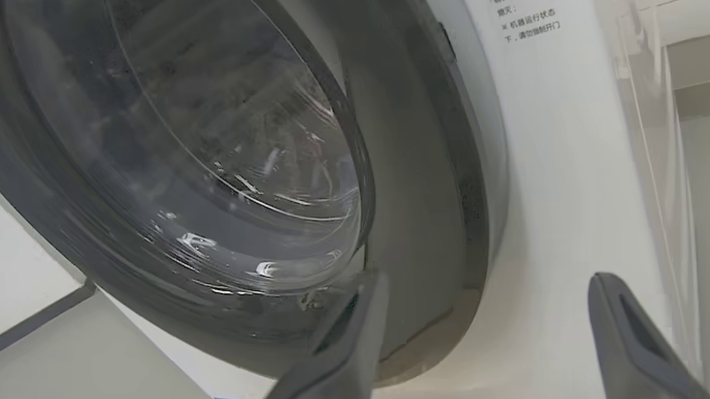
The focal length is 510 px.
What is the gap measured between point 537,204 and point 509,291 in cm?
8.2

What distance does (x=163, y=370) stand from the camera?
3.577 ft

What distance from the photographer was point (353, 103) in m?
0.261

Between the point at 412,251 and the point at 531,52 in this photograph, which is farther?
the point at 412,251

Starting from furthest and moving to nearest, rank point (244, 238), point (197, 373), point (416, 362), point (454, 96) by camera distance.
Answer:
point (197, 373), point (244, 238), point (416, 362), point (454, 96)

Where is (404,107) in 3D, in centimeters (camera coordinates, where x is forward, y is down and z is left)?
(24.5, -4.4, -2.4)

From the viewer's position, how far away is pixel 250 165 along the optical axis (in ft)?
1.461

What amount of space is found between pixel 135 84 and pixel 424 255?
0.945ft

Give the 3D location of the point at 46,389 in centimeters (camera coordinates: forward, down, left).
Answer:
(129.0, 42.6, 67.9)

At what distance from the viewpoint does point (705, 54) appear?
33.17 inches

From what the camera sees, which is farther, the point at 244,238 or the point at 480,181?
the point at 244,238

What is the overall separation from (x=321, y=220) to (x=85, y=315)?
1.382 meters

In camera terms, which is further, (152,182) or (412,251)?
(152,182)

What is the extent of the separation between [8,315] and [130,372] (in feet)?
2.329

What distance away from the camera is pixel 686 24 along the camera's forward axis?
2.839 feet

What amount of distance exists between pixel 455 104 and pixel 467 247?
8.3 centimetres

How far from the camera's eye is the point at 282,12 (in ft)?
0.865

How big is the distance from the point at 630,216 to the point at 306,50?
20.0 centimetres

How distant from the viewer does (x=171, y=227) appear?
0.503m

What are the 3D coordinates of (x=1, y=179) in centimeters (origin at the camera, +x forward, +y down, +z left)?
(48.1, -1.6, 28.4)

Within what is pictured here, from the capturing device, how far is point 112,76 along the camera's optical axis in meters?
0.447

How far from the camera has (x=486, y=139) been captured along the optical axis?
25.2 centimetres

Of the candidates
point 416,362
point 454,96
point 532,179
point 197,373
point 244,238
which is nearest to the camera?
point 454,96
